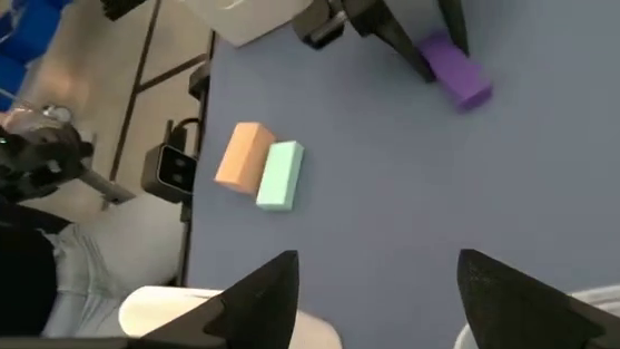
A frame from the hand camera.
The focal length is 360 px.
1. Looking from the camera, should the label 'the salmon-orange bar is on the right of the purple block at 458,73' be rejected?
yes
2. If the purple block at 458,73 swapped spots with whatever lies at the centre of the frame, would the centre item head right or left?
right
